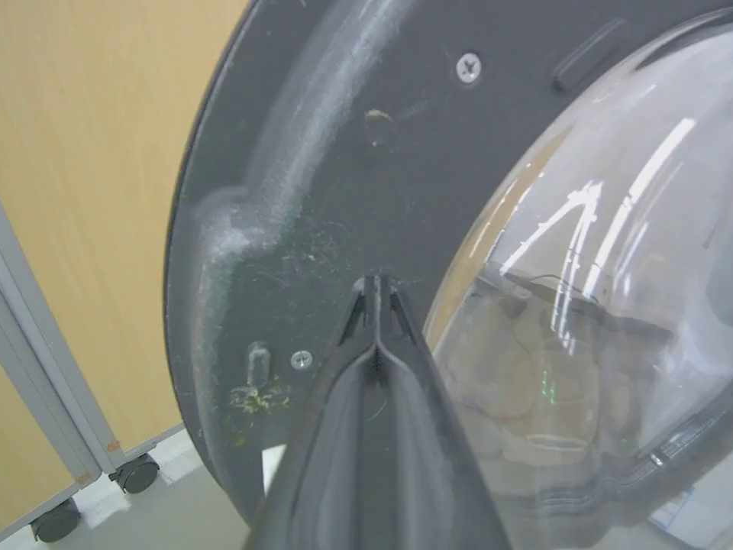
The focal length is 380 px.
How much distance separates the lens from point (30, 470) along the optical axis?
47.5 centimetres

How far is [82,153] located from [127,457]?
441mm

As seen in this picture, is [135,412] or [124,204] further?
[135,412]

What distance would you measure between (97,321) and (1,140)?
0.217 m

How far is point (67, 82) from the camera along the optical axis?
1.170 ft

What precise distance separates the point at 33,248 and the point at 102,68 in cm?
19.9

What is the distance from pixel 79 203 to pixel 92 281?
0.093 meters

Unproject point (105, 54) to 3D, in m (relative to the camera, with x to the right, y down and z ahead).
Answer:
(-0.266, -0.225, 0.374)

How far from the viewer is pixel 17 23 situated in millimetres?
340

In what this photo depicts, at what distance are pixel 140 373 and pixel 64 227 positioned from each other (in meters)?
0.231

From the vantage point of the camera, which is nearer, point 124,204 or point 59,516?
point 124,204

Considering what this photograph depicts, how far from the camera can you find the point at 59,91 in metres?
0.354

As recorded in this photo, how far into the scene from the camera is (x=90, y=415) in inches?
19.80

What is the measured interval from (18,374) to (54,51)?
353mm

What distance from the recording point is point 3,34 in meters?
0.346

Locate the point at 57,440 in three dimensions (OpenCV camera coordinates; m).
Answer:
(-0.400, 0.214, 0.488)

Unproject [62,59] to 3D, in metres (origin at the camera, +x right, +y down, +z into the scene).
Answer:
(-0.292, -0.207, 0.350)

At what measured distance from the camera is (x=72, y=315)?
440 mm

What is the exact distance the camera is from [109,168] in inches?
15.98

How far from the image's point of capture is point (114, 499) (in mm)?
568
